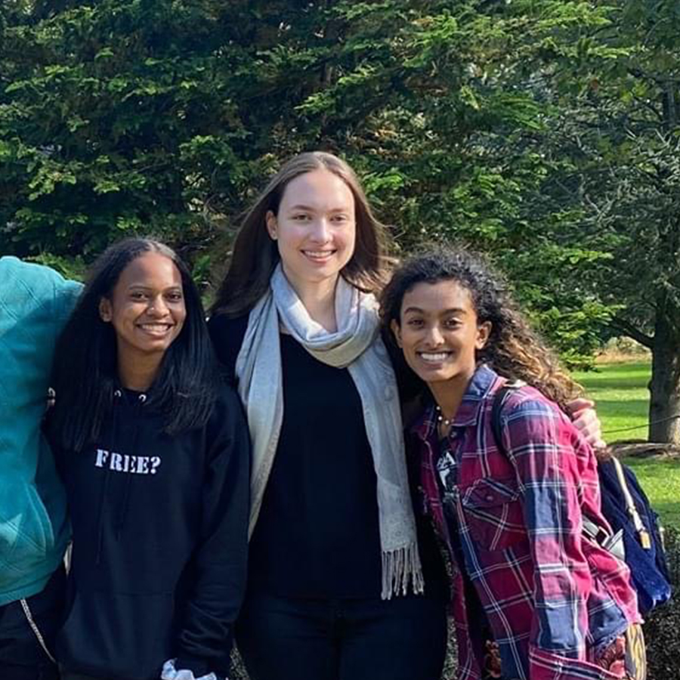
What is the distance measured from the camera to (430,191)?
8.93 meters

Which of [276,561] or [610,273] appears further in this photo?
[610,273]

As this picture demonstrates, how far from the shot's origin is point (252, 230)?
10.0ft

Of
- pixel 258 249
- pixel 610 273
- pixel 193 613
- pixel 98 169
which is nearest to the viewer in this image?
pixel 193 613

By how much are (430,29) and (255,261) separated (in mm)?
5970

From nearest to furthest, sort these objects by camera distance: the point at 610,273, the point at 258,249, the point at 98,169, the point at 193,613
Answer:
the point at 193,613, the point at 258,249, the point at 98,169, the point at 610,273

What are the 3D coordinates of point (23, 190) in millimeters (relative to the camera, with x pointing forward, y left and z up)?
(8570, 2794, 1319)

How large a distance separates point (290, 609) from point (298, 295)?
909mm

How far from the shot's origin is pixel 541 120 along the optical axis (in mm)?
10664

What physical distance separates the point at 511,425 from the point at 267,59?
737 cm

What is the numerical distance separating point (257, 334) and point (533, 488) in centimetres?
99

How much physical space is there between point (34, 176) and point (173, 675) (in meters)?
6.52

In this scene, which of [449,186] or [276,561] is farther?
[449,186]

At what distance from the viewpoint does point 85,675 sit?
8.08 feet

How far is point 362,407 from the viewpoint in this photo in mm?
2707

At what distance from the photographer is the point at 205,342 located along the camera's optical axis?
107 inches

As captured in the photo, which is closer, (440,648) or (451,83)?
(440,648)

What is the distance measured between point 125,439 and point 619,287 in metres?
13.7

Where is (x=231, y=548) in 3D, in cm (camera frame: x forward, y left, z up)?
(255, 29, -55)

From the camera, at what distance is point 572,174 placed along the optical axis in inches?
589

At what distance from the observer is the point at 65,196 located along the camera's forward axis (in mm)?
8539

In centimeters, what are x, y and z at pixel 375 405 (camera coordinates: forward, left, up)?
(271, -10, -18)

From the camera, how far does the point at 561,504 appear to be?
7.23 feet
